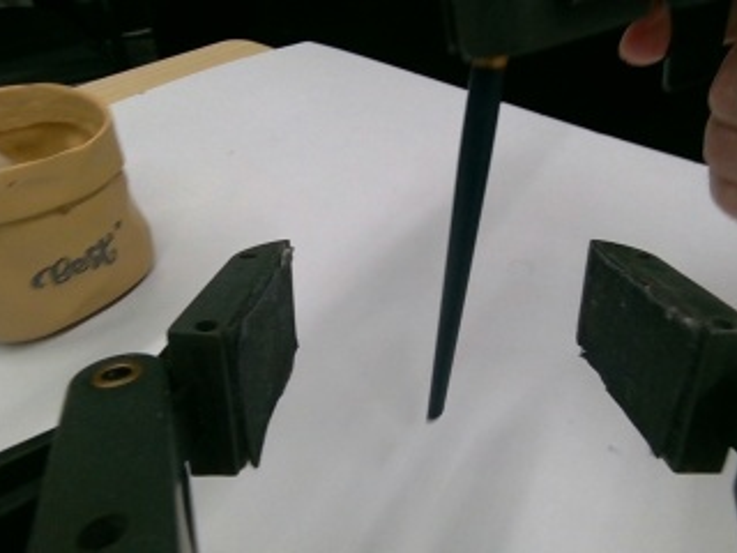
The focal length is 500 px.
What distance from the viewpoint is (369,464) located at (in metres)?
0.18

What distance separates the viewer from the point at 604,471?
0.19 meters

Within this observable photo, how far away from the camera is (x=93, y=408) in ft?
0.22

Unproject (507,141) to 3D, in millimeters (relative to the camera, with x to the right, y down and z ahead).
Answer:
(107, -103, 376)

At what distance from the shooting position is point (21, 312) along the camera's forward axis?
0.20m

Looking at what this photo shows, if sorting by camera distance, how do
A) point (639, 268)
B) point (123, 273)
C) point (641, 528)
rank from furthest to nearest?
1. point (123, 273)
2. point (641, 528)
3. point (639, 268)

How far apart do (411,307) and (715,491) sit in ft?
0.48

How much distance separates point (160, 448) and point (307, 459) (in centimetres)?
13.4

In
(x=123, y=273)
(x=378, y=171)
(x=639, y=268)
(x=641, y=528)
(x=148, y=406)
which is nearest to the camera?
(x=148, y=406)

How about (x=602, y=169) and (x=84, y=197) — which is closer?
(x=84, y=197)

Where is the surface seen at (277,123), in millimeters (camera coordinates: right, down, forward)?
(-66, -112, 371)

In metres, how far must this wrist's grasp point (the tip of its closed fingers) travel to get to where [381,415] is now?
0.10

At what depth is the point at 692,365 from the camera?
0.235 ft

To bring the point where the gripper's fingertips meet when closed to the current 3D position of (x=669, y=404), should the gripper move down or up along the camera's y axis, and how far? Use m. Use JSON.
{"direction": "down", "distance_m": 0.019}

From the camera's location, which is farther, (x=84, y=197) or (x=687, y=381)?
(x=84, y=197)

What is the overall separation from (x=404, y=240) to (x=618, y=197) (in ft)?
0.53

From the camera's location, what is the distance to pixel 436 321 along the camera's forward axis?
0.780ft

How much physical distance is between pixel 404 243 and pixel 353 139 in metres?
0.12

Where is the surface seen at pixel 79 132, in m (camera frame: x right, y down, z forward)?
(-0.126, -0.063, 0.228)

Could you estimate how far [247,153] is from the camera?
338 mm

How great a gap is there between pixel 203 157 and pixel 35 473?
29.0cm

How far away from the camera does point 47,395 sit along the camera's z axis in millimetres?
201

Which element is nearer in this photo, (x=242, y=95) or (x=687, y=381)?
(x=687, y=381)

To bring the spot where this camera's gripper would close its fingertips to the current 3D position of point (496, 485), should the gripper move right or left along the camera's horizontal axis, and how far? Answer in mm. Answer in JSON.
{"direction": "right", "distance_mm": 29}

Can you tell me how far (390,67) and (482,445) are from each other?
380mm

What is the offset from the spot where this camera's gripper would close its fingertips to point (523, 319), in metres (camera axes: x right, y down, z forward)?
(0.059, 0.019, 0.131)

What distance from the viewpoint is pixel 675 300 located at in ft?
0.26
